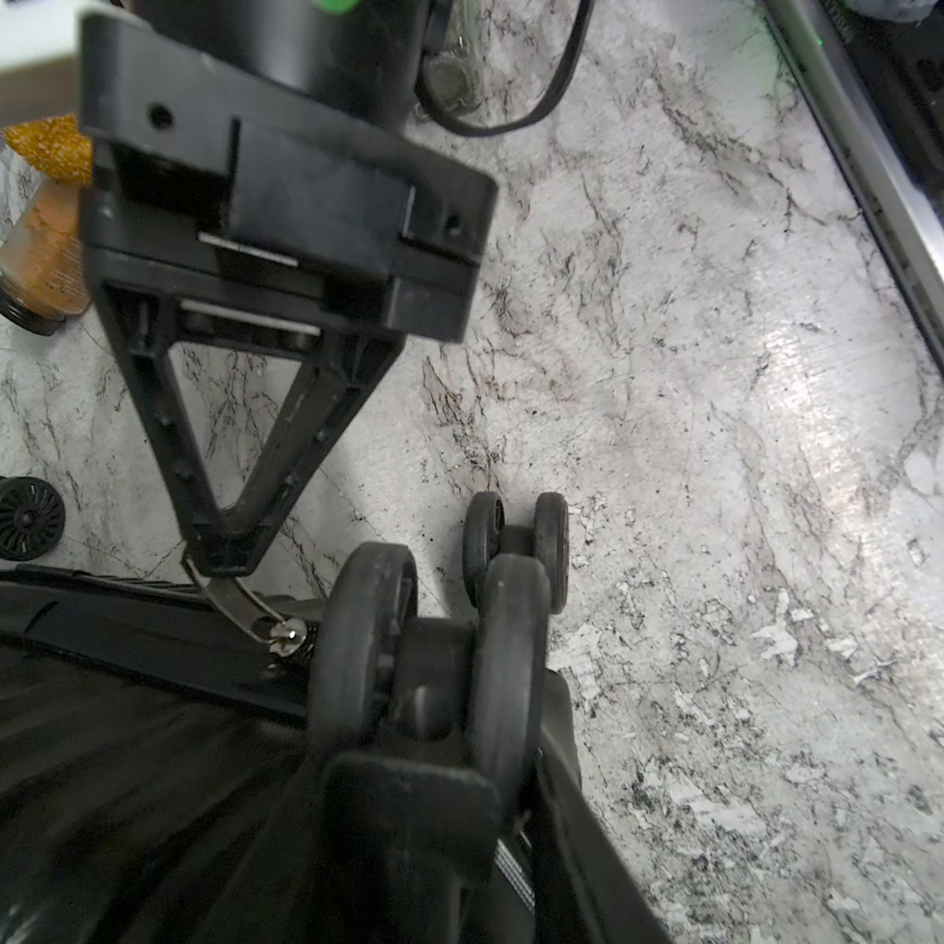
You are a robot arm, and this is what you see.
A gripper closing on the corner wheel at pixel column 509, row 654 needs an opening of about 0.4 in.
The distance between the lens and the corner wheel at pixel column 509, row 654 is 3.4 in.
